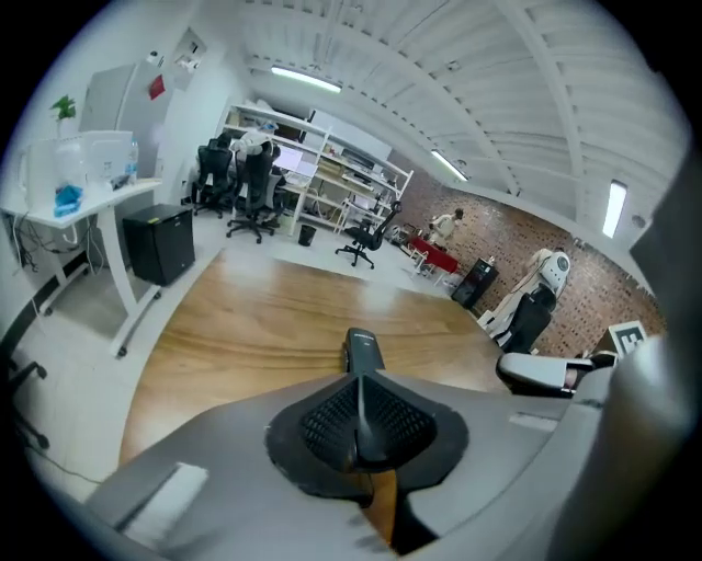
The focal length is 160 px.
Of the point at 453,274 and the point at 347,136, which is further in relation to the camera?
the point at 347,136

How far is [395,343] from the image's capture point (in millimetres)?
324

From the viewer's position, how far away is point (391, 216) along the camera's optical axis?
2.149 m

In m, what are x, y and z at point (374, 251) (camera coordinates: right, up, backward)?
(0.436, 0.630, -3.378)

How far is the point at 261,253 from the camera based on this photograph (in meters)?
1.624

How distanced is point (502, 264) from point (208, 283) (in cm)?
385.3

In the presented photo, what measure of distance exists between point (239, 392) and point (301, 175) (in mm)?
2724

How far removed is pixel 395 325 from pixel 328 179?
3.133 m

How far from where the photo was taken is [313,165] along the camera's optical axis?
2.230 m

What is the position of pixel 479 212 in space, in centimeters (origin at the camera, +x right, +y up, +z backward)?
(285.8, 158.3, -303.5)

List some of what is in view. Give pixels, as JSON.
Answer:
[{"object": "handset", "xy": [362, 354]}]

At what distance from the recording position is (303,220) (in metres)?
3.109

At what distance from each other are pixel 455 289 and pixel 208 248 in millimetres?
4011

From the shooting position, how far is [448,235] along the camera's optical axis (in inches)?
121.59

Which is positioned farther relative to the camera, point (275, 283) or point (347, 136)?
point (347, 136)

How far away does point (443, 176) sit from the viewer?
3.749 metres

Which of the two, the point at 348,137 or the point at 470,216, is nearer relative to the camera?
the point at 470,216

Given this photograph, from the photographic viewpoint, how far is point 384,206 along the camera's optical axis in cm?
322.0
